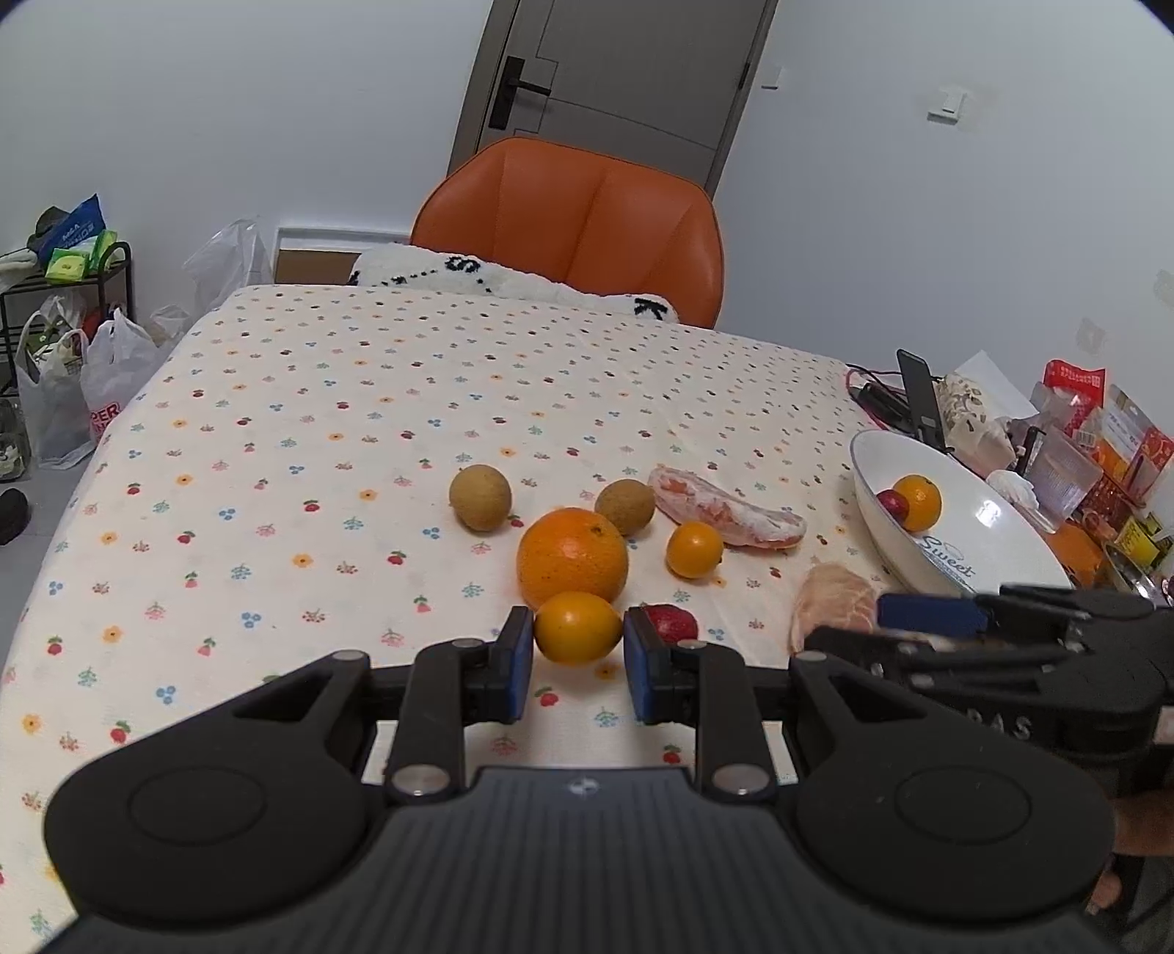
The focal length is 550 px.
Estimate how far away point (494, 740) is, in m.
0.156
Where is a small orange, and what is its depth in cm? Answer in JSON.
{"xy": [695, 544], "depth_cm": 23.2}
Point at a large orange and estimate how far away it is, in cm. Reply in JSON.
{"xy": [569, 548], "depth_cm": 18.9}
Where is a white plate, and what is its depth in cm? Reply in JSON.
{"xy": [980, 544], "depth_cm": 33.9}
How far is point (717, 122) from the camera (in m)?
1.518
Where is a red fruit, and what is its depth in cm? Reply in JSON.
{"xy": [682, 621], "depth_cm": 19.0}
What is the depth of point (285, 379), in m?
0.285
